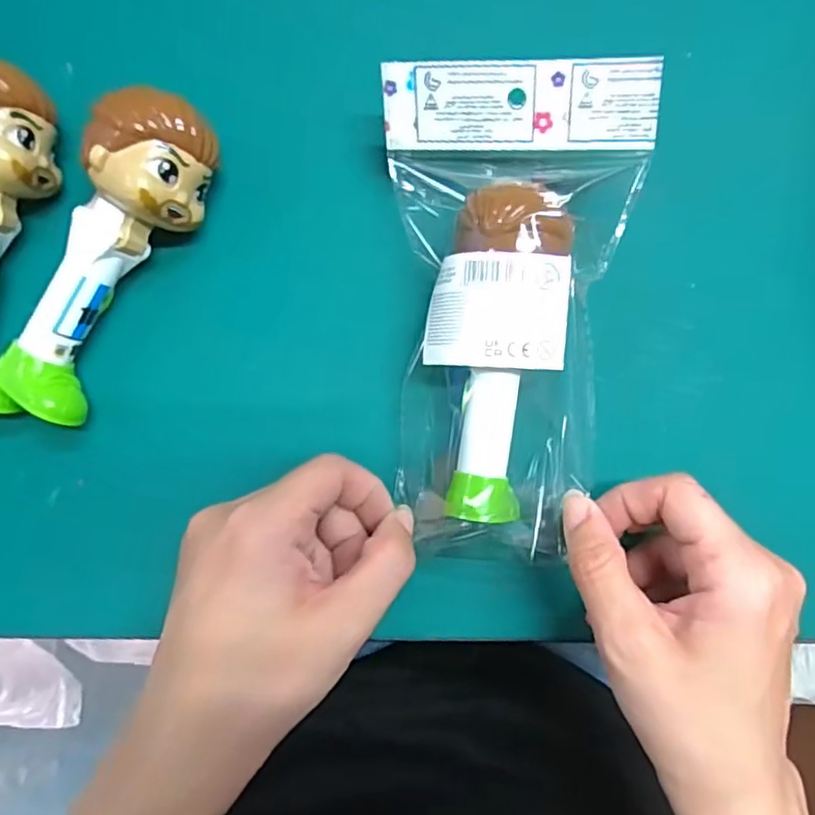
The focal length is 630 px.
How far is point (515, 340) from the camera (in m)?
0.216
